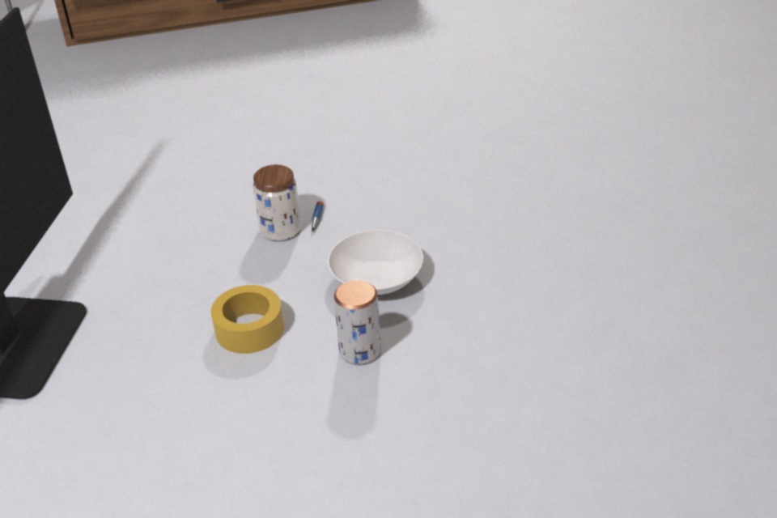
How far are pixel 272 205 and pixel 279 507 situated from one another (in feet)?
1.943

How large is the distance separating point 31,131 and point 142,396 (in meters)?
0.469

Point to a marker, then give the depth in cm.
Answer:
(316,214), 181.8 cm

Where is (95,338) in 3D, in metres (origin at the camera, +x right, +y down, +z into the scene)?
(-0.478, 0.130, 1.598)

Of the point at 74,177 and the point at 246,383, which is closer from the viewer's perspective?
the point at 246,383

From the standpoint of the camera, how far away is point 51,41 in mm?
2463

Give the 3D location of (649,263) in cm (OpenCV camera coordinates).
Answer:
(45.0, 0.8, 169.3)

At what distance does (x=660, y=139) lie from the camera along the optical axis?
200.0 centimetres

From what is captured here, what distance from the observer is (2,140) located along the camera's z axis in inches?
59.10

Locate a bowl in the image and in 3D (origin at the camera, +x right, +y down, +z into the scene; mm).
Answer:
[376,259], at (-21, 1, 1722)

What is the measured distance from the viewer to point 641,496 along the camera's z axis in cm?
131.3

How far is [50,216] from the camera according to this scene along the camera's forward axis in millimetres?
1665

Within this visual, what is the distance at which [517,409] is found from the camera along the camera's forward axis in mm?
1443

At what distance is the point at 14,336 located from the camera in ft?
5.233

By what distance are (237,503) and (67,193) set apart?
2.274 ft

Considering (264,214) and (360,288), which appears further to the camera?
(264,214)

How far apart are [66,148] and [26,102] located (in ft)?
1.673

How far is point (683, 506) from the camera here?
1.298m
